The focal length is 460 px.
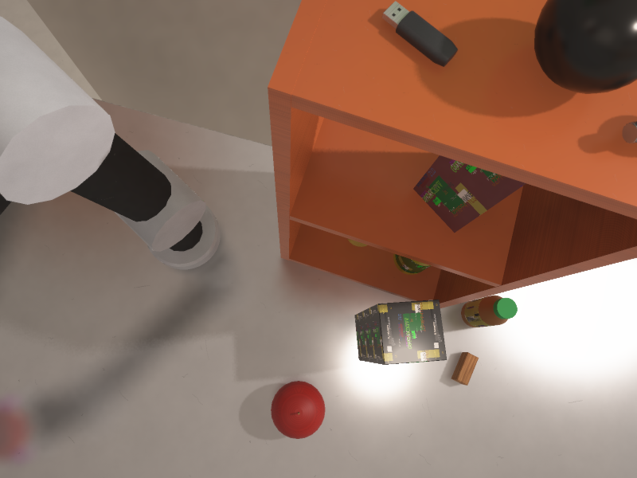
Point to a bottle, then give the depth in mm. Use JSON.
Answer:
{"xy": [488, 311], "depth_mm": 678}

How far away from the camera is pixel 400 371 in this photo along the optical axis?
74.3 cm

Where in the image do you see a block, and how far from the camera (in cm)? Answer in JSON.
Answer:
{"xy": [464, 368], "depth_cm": 72.5}

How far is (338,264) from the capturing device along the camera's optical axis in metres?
0.763

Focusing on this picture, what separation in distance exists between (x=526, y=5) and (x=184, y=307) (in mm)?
627

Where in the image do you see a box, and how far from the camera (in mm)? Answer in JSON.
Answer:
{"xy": [400, 333], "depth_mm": 555}

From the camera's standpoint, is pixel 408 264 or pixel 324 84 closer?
pixel 324 84

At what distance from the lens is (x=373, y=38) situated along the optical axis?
10.99 inches

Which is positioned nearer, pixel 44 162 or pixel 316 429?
pixel 44 162

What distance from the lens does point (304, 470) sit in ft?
2.298

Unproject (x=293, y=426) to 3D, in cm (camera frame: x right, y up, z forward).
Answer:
(-3.5, -26.4, 64.8)

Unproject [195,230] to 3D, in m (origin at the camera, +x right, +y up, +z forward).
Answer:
(-0.186, 0.013, 0.694)

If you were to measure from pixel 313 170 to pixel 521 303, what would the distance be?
47.2 centimetres

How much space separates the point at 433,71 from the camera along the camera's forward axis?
0.908ft

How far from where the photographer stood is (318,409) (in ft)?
2.169

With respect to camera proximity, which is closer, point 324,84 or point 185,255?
point 324,84

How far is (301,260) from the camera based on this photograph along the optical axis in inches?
29.91

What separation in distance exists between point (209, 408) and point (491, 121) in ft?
2.014

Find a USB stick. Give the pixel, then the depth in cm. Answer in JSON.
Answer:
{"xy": [420, 34], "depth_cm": 27.1}

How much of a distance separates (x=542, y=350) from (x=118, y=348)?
0.690m

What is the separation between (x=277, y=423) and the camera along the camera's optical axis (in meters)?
0.658
